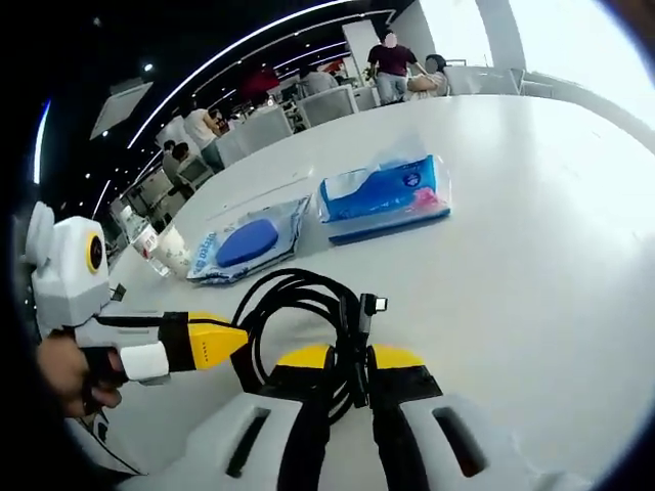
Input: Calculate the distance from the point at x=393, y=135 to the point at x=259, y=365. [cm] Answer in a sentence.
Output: The point at x=259, y=365 lies at a distance from the point at x=393, y=135 of about 51.2 centimeters.
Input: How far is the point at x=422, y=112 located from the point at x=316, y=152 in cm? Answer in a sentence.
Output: The actual distance between the point at x=422, y=112 and the point at x=316, y=152 is close to 39.0 centimeters.
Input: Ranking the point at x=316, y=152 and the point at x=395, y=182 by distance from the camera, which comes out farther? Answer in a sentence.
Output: In this photo, of the point at x=316, y=152 and the point at x=395, y=182, the more distant one is the point at x=316, y=152.
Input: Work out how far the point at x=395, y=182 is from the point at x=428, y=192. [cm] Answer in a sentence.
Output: The point at x=395, y=182 and the point at x=428, y=192 are 3.9 centimeters apart.
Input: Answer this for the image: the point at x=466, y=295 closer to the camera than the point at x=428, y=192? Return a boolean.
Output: True
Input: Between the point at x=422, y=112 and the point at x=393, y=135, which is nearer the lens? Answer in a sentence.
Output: Of the point at x=393, y=135 and the point at x=422, y=112, the lower depth value goes to the point at x=393, y=135.
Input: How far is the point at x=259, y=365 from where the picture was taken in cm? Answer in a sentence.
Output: Looking through the camera, the point at x=259, y=365 is about 15.2 centimeters away.
